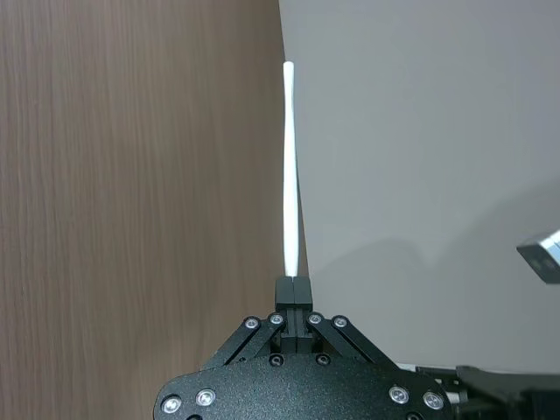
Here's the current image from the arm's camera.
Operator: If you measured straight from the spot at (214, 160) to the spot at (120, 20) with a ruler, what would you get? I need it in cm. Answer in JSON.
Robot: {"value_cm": 22.4}
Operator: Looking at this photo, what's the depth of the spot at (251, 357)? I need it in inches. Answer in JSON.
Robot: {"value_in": 5.3}
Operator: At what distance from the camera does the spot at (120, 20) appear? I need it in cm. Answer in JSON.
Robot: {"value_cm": 40.8}
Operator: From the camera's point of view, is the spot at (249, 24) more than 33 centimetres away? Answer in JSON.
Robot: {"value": true}
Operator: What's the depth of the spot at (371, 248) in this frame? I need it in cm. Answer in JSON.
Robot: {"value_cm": 76.6}
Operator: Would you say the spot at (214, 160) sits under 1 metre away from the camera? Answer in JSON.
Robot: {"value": true}
